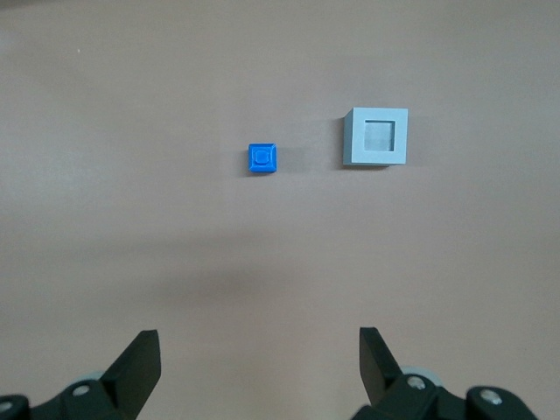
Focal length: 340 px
Estimate depth: the counter seen at (x=132, y=236). Use inches.
Answer:
25.3
Depth of point (x=267, y=407) from the viewer (inches)?
Answer:
26.5
Quick one: depth of point (x=311, y=255) (inches)?
Answer:
25.5
In the actual world, point (x=62, y=279) is how far from the counter seen at (x=132, y=236) (inches)?
Answer:
6.4
Depth to point (x=62, y=279), please. Use inches.
Answer:
25.5
